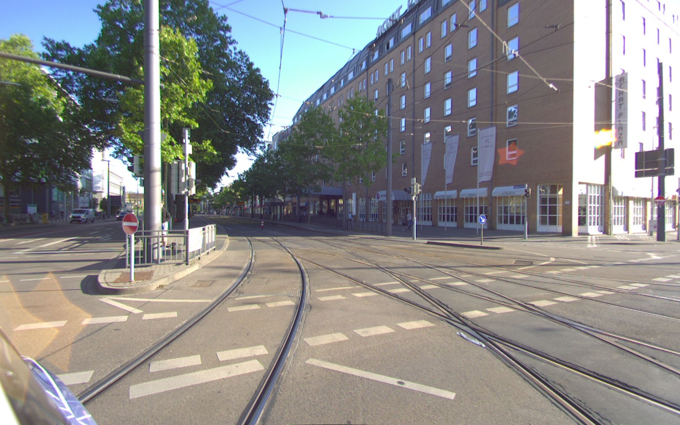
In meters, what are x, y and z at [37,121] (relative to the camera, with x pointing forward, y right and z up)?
(35.29, -29.73, 8.70)

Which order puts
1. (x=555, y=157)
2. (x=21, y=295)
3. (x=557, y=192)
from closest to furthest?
(x=21, y=295), (x=555, y=157), (x=557, y=192)

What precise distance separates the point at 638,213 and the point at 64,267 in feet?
133

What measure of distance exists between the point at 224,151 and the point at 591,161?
3321 centimetres

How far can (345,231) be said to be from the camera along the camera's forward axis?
29549 mm

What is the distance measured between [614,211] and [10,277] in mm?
36129

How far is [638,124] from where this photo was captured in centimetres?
3043

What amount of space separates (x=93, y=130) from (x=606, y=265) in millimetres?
41073

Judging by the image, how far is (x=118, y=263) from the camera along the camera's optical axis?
11214 mm

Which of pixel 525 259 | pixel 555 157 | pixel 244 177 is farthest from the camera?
pixel 244 177

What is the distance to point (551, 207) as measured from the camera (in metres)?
33.2

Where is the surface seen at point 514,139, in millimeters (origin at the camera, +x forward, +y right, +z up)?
(29648, 15066, 5843)

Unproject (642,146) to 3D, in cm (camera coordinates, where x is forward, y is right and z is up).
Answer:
(3101, 2698, 551)

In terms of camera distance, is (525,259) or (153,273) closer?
(153,273)

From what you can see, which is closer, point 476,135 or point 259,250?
point 259,250

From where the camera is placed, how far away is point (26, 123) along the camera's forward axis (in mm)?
32509

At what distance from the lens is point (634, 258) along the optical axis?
14702 mm

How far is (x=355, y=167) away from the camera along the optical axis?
2464 cm

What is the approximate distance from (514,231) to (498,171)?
17.3ft

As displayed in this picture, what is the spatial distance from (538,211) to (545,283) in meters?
22.1

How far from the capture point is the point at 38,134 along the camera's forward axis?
36.5 metres

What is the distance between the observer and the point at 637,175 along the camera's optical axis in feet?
81.6

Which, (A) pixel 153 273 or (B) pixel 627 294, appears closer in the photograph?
(B) pixel 627 294
